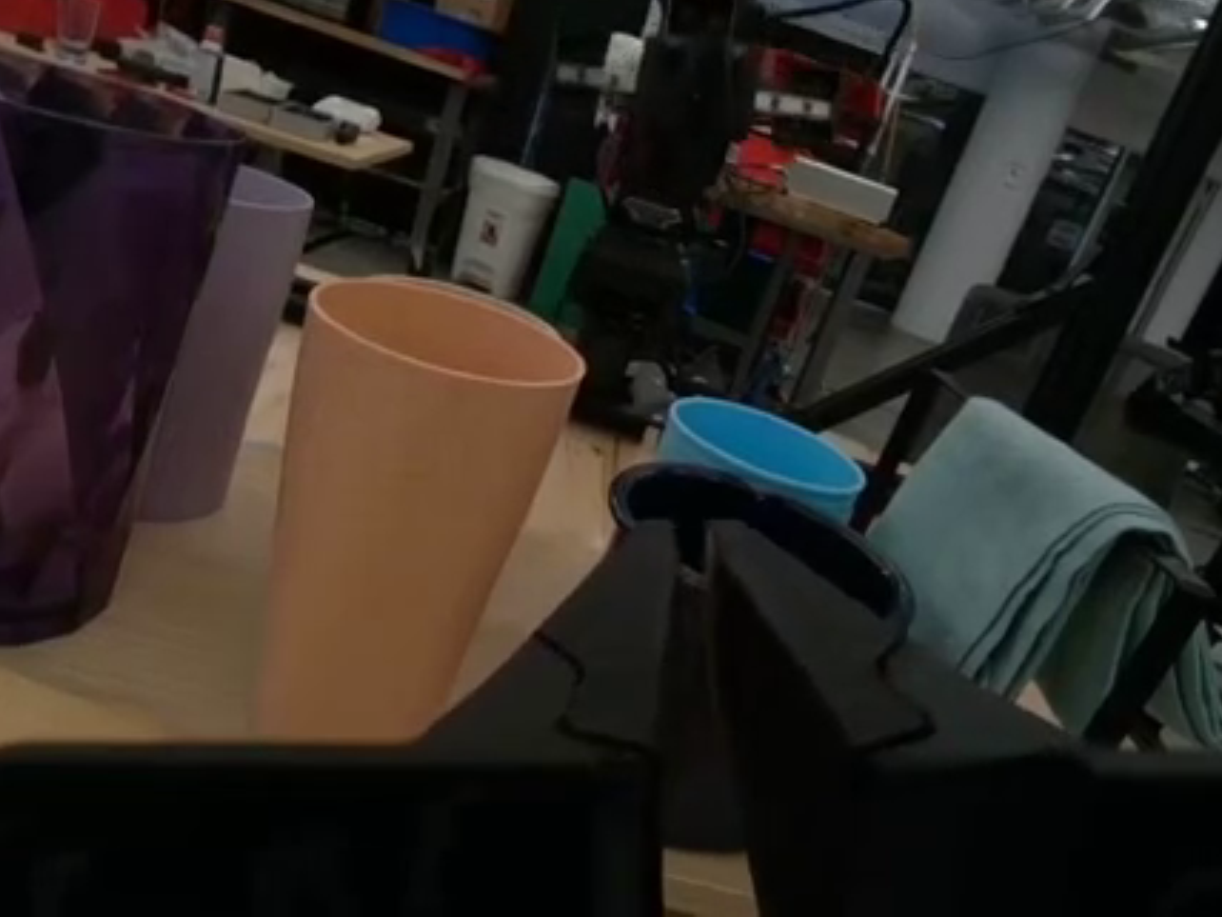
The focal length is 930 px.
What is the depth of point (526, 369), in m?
0.299
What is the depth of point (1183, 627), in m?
0.254
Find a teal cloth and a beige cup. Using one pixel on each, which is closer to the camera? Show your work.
Teal cloth: pixel (1000, 529), depth ≈ 30.6 cm
Beige cup: pixel (435, 378), depth ≈ 24.5 cm
Depths: 24.5 < 30.6
Answer: beige cup
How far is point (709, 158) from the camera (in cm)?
62.3
